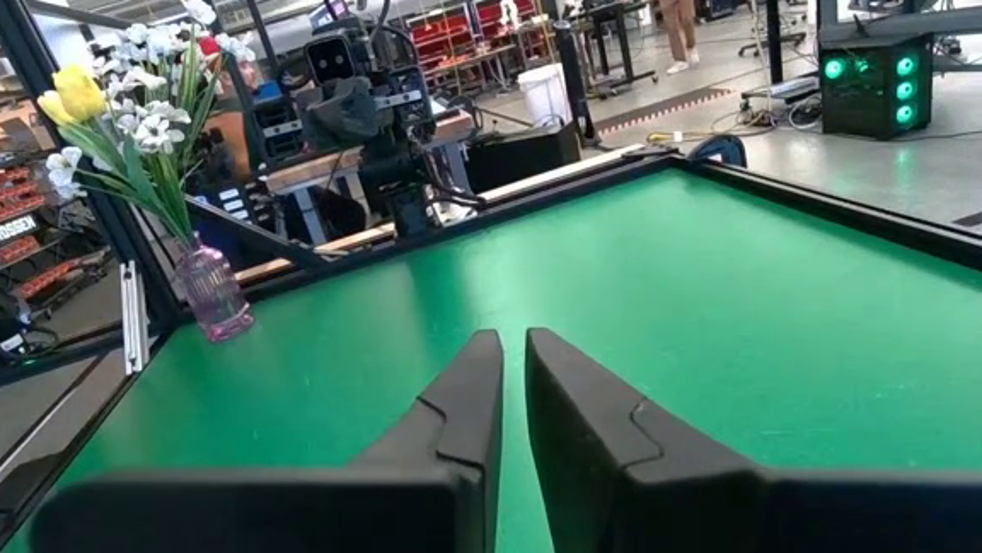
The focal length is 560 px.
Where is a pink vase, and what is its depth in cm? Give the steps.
Location: (208, 284)
Edge pixels: (192, 249), (233, 335)
Apparent size = √((233 − 192)² + (335 − 249)²) = 95 px
Real size ≈ 11.1 cm
Depth = focal length × real size ÷ apparent size = 560 × 11.1 ÷ 95 = 65.4 cm
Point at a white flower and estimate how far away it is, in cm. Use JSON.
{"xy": [198, 12], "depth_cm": 63.9}
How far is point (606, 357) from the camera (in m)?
0.403
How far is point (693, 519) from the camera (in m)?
0.047
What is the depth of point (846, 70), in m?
2.982
